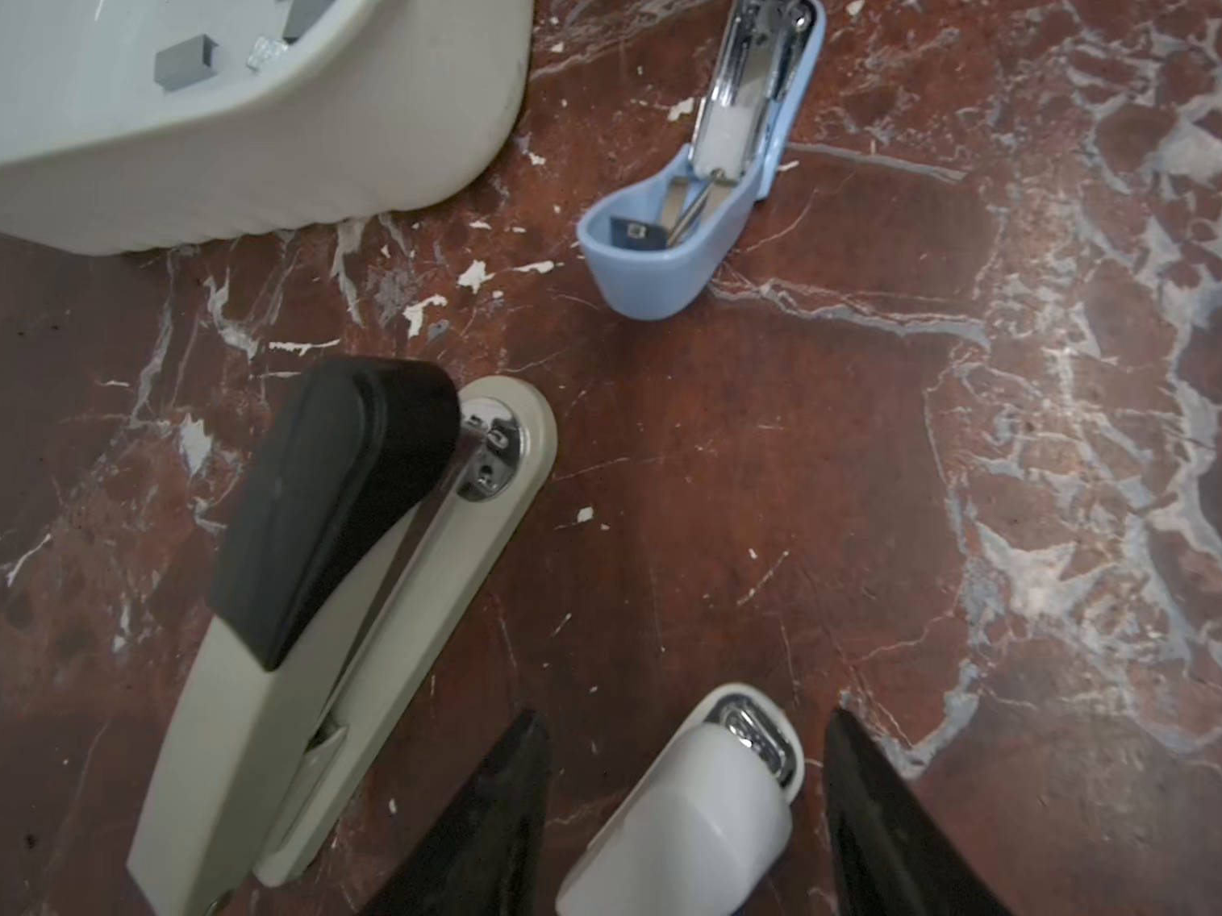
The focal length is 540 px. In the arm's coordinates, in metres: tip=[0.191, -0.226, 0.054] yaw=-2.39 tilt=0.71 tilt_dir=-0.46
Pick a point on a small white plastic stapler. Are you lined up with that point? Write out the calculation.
Small white plastic stapler: at (693, 804)
Where the gripper would land, going straight down: (731, 682)
Offset right in the image ≈ -0.001 m
Offset up in the image ≈ -0.014 m
Image right, in the arm's axes = (cos(yaw), sin(yaw)) = (cos(-2.39), sin(-2.39)) = (-0.731, -0.683)
Image up, in the arm's axes = (-sin(yaw), cos(yaw)) = (0.683, -0.731)
Move = offset right * image right + offset up * image up = -0.001 * (-0.731, -0.683) + (-0.014) * (0.683, -0.731) = (-0.009, 0.011) m
Target = tip + move = (0.191, -0.226) + (-0.009, 0.011) = (0.182, -0.215) m
Distance to move = sqrt((-0.009)^2 + 0.011^2) = 0.014 m
Lined up (within 0.02 m)? 0.014 < 0.02, so yes
